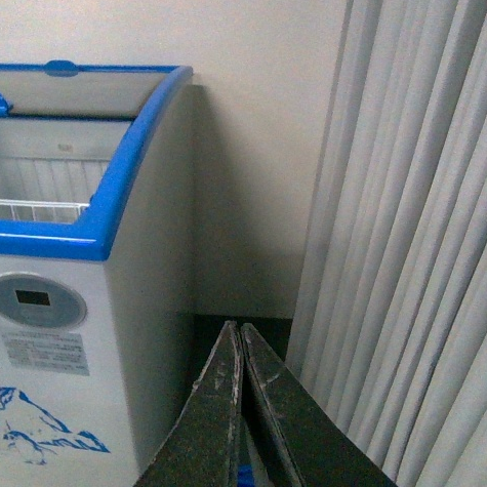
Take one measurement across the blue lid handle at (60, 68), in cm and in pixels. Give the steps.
Actual size: about 7.0 cm
Edges: (44, 68), (78, 68)
Size in pixels = 78 - 44 = 34 px
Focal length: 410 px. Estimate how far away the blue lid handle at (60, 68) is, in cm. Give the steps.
Depth = focal length * actual size / size in pixels = 410 * 7.0 / 34 = 84.4 cm
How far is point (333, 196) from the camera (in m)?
0.674
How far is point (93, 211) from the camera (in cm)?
37.4
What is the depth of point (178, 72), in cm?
70.2
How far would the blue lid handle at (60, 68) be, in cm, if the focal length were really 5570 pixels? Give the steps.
Depth = focal length * actual size / size in pixels = 5570 * 7.0 / 34 = 1146.8 cm
